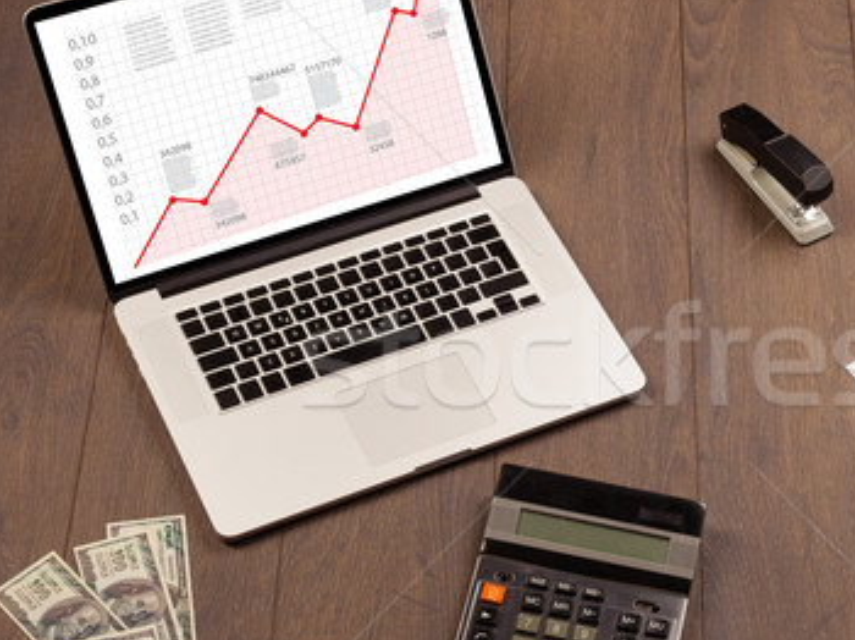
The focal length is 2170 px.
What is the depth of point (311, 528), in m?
1.635
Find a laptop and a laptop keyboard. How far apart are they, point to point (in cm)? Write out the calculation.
Laptop: at (318, 216), depth ≈ 173.1 cm
Laptop keyboard: at (355, 311), depth ≈ 170.1 cm
Gap across the image ≈ 8.3 cm
Depth gap = 173.1 − 170.1 = 3.0 cm
Straight-line distance = √(gap across the image² + depth gap²) = √(8.3² + 3.0²) = 8.8 cm
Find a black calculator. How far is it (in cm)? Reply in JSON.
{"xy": [575, 609], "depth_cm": 157.2}
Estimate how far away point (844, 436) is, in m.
1.679
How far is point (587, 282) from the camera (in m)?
1.753
